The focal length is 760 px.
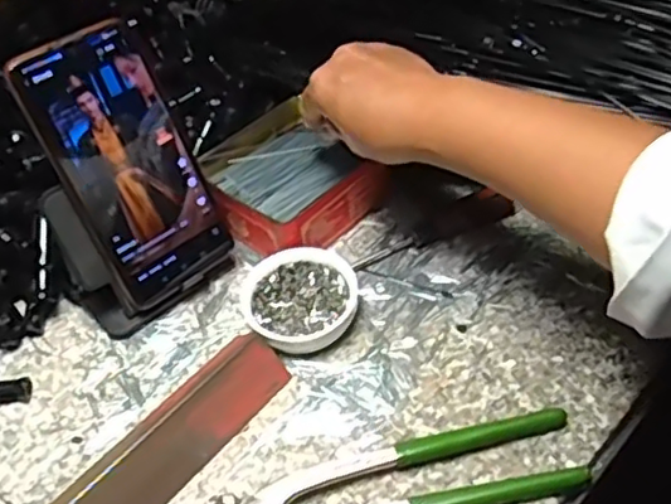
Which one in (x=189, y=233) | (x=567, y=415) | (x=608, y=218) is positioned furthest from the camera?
(x=189, y=233)

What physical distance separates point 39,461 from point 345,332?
189 mm

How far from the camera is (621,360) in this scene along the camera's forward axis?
459 millimetres

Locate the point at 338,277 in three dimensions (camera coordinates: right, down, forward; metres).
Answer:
(0.002, 0.017, 0.499)

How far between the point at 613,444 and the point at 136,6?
54.1 cm

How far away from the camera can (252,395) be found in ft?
1.51

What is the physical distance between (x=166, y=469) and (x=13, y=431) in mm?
107

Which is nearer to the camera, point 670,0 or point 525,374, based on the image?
point 525,374

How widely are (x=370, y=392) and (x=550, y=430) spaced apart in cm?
10.7

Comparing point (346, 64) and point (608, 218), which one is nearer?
point (608, 218)

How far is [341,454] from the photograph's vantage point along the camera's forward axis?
437mm

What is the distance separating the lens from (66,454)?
45.6 centimetres

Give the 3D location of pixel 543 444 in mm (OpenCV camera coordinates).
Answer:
(118, 109, 428)

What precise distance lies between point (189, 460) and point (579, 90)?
0.35 m

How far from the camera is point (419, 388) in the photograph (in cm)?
46.0

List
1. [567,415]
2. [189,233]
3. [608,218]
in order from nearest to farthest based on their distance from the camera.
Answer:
[608,218]
[567,415]
[189,233]

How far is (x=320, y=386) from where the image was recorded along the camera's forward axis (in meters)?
0.47

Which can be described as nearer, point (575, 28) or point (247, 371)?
point (247, 371)

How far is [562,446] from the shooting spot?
42.6cm

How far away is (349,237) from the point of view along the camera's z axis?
1.818ft

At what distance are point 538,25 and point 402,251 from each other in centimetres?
19.5

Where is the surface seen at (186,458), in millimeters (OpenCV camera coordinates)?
(-80, 112, 431)

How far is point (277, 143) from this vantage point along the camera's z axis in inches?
23.42
